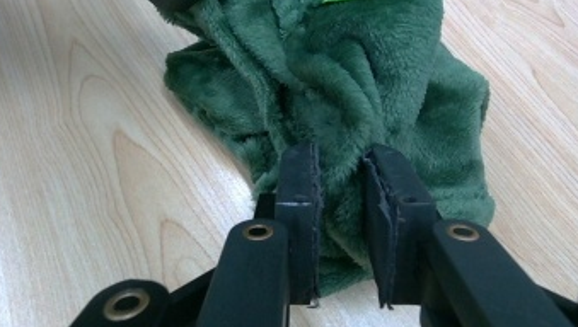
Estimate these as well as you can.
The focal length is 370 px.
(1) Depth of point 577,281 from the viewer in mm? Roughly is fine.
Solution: 164
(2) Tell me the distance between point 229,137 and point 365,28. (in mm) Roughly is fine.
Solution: 93
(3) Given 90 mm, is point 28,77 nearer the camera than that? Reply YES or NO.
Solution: NO
